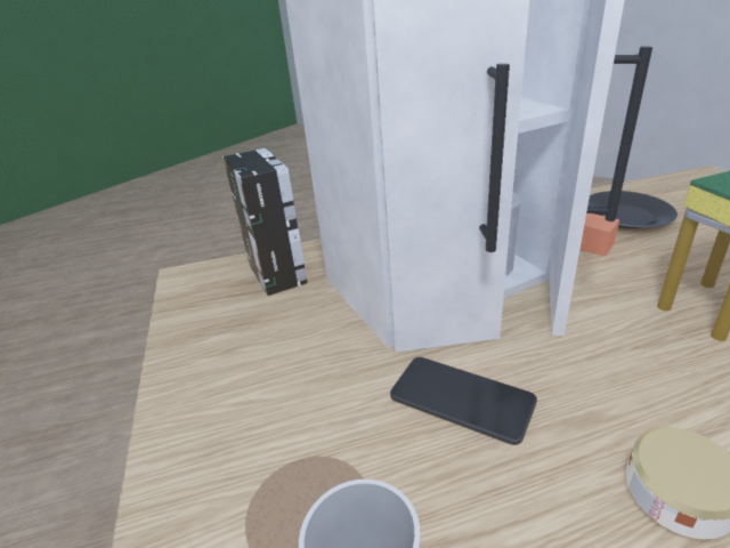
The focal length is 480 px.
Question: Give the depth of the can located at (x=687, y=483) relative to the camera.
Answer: ~35.9 cm

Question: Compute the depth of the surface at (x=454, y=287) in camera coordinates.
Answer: ~52.4 cm

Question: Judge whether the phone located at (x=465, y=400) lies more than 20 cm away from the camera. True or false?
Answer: true

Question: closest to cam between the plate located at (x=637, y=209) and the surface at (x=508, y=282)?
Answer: the surface at (x=508, y=282)

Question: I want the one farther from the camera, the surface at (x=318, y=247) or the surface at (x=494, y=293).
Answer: the surface at (x=318, y=247)

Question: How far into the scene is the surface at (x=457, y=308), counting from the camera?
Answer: ~54.1 cm

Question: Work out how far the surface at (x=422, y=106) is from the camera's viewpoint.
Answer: ~42.0 cm

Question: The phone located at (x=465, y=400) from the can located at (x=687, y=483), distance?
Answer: ~19.9 cm

